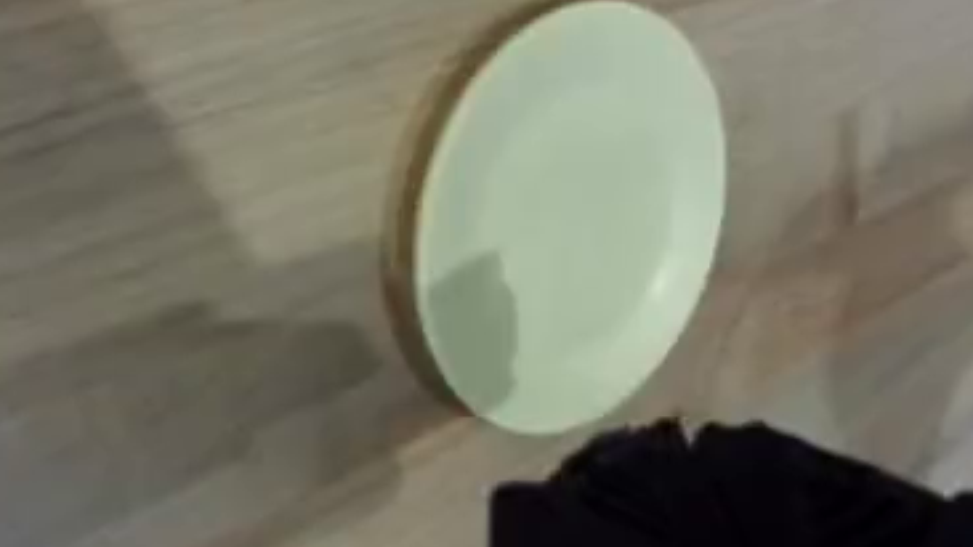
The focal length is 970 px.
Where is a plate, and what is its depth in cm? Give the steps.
Position in the image: (562, 211)
Opposite edges: (487, 421), (626, 3)
Span in pixels = √((626 - 487)² + (421 - 3)²) = 441 px
True span ≈ 11.2 cm
Distance = focal length × true span / span in pixels = 970 × 11.2 / 441 = 24.6 cm
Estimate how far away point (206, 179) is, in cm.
19.2
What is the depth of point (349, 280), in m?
0.222
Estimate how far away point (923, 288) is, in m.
0.421
